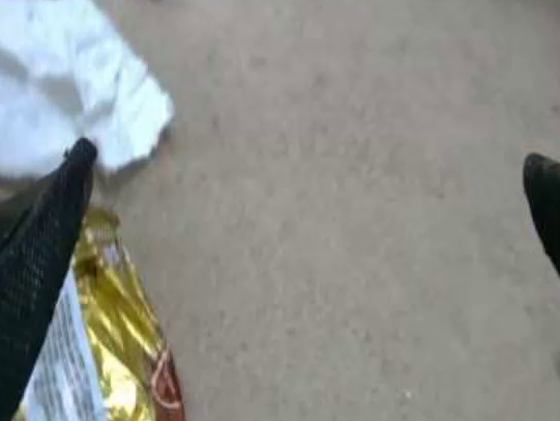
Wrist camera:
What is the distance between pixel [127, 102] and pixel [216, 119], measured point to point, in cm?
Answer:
approximately 5.4 cm
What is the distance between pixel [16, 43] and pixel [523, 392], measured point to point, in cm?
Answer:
approximately 32.8 cm
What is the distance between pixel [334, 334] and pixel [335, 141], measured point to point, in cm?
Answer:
approximately 11.1 cm
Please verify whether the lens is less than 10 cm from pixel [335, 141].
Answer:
no
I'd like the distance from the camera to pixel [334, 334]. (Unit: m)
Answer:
approximately 0.271 m
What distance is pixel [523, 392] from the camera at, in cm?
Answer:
approximately 31.3 cm
